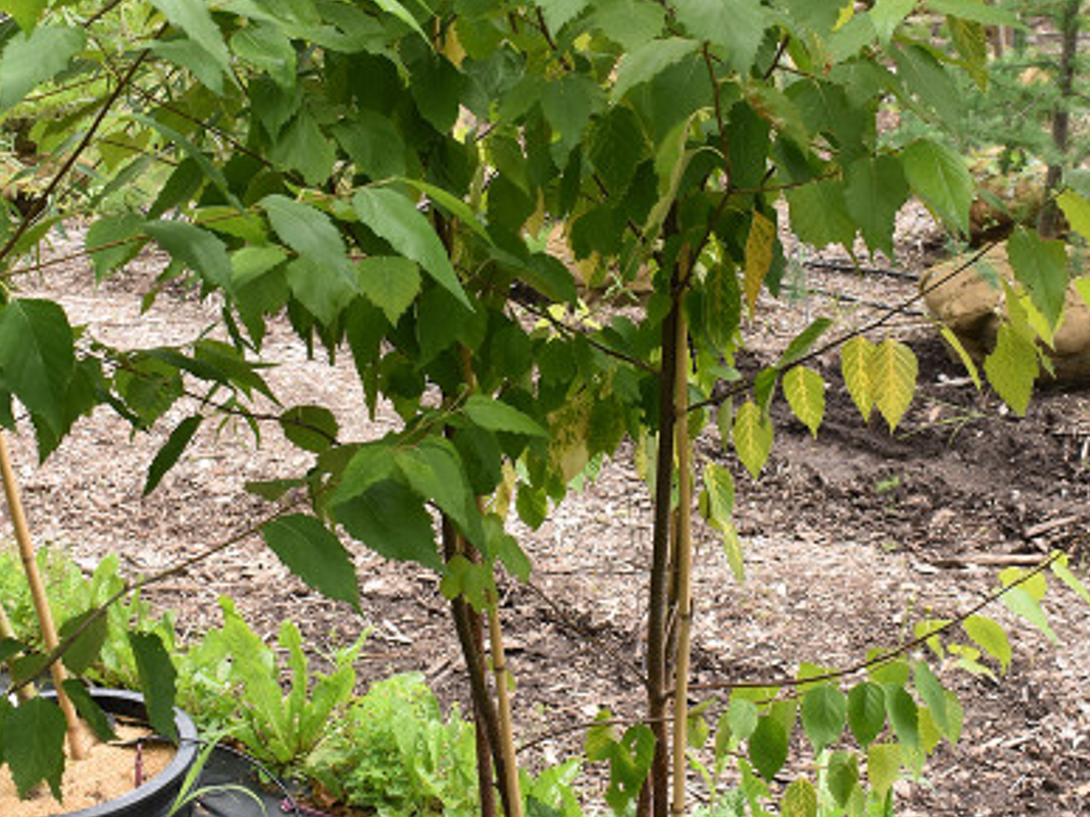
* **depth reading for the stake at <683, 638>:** 2.3 m
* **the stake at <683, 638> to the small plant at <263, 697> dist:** 1.4 m
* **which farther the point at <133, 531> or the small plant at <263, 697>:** The point at <133, 531>
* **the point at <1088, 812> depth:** 3.4 m
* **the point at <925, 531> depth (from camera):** 4.5 m
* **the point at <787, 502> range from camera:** 4.7 m
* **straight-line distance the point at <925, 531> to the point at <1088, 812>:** 1.1 m
